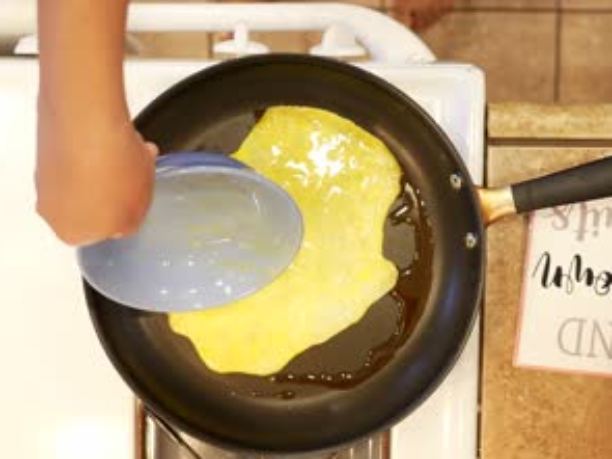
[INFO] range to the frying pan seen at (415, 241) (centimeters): 113.2
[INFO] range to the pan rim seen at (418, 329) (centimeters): 114.1
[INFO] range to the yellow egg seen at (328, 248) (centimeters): 111.1
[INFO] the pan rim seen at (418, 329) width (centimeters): 29.2
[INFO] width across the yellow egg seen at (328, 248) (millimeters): 154
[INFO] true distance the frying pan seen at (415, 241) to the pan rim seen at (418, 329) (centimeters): 6.8
